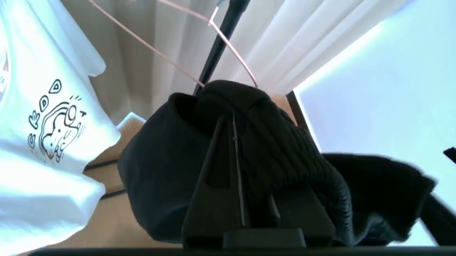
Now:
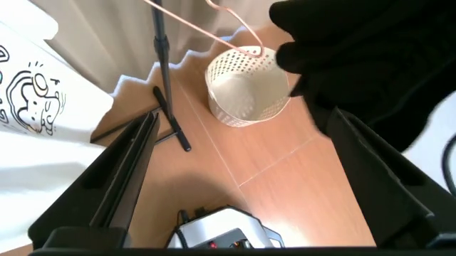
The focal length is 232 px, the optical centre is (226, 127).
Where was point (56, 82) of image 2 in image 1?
[83, 114]
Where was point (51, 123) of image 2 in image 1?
[62, 150]
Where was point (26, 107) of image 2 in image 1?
[51, 134]
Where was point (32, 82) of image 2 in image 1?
[66, 112]
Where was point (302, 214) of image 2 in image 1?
out of view
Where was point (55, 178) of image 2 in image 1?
[52, 209]
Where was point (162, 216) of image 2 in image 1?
out of view
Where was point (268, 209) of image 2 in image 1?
out of view
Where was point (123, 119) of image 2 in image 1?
[118, 154]
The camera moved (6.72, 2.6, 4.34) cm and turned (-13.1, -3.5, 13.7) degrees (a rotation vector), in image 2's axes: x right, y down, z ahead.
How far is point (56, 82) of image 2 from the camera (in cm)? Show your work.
Match in image 1: (83, 114)
Lens distortion: small
Corrected for the turn = (83, 114) rotated by (13.1, 3.5, -13.7) degrees = (94, 94)
Disparity in x = 94 - 56 = 38 px
Pixels from centre = 94 - 226 = -132 px
Depth = (focal length · move right - pixels from centre · move ahead) / disparity = (232 · 6.72 - (-132) · 4.34) / 38 = (1559.04 - (-572.88)) / 38 = 2131.92 / 38 = 56.1 cm
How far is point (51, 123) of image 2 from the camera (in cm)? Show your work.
Match in image 1: (62, 150)
Lens distortion: small
Corrected for the turn = (62, 150) rotated by (13.1, 3.5, -13.7) degrees = (88, 132)
Disparity in x = 88 - 51 = 37 px
Pixels from centre = 88 - 226 = -138 px
Depth = (focal length · move right - pixels from centre · move ahead) / disparity = (232 · 6.72 - (-138) · 4.34) / 37 = (1559.04 - (-598.92)) / 37 = 2157.96 / 37 = 58.3 cm
